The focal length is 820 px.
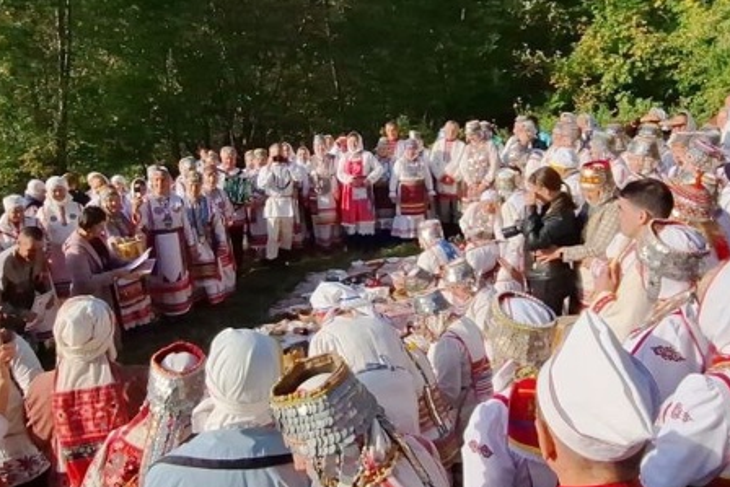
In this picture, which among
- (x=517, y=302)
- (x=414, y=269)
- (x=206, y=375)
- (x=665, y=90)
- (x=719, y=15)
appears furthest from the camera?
(x=665, y=90)

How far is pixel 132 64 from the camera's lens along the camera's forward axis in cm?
1666

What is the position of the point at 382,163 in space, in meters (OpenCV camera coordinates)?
(0.24, -1.20, 12.12)

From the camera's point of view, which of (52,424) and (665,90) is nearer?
(52,424)

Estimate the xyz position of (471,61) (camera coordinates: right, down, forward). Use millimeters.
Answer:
(2756, -4763, 21172)

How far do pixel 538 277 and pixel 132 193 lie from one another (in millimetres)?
5052

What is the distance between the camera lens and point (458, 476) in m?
3.69

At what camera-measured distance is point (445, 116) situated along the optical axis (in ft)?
70.1

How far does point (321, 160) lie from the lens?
465 inches

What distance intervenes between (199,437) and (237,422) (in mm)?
113

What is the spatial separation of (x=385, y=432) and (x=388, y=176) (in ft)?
32.5

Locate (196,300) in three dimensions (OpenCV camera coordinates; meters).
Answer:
(-1.97, 0.66, 9.51)

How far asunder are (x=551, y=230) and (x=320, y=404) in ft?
14.2

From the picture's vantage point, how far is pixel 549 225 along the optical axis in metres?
6.08

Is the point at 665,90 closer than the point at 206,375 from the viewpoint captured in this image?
No

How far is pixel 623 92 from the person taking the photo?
19046 mm

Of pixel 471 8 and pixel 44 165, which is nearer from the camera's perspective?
pixel 44 165

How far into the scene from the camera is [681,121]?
11.3 m

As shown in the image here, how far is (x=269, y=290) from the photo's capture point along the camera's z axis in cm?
1023

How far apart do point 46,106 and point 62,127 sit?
53 cm

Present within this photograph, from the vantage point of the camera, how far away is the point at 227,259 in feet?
32.1

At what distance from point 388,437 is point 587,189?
4.30m

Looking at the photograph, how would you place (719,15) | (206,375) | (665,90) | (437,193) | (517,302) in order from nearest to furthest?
(206,375)
(517,302)
(437,193)
(719,15)
(665,90)
